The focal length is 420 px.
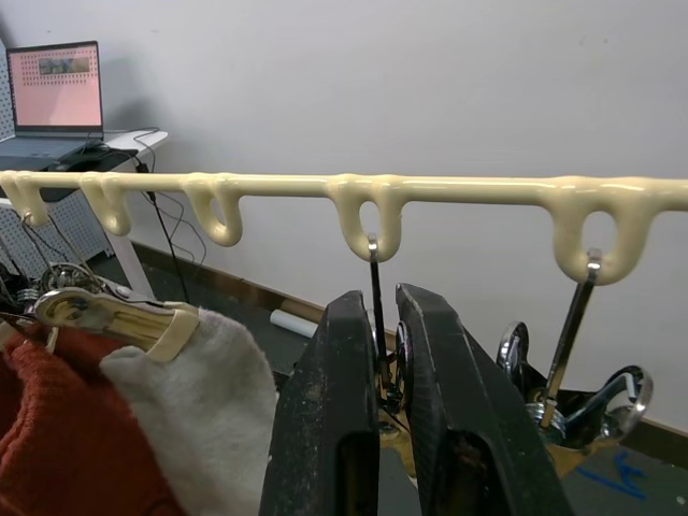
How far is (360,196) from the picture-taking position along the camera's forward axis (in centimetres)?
10.5

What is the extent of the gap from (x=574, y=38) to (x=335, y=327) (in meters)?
0.729

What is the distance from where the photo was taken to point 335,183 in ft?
0.344

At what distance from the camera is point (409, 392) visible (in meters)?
0.079

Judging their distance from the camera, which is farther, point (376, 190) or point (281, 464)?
point (376, 190)

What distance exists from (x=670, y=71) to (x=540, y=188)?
2.261 feet

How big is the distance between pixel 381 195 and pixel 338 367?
4.8 centimetres

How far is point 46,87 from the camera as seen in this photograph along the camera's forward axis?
106.5cm

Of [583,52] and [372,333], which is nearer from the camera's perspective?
[372,333]

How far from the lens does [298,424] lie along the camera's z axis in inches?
2.42

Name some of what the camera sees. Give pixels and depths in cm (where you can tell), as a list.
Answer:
- metal clip (377, 303)
- laptop (53, 81): 105.5 cm

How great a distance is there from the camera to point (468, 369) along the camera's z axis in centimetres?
6.7

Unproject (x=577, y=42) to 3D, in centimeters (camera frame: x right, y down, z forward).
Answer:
(34.8, -32.0, 62.2)

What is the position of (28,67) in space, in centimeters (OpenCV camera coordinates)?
(-83.0, -49.1, 107.2)

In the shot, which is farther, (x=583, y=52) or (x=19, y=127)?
(x=19, y=127)

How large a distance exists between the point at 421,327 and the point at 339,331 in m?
0.015

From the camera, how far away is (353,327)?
77mm

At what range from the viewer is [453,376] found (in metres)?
0.066
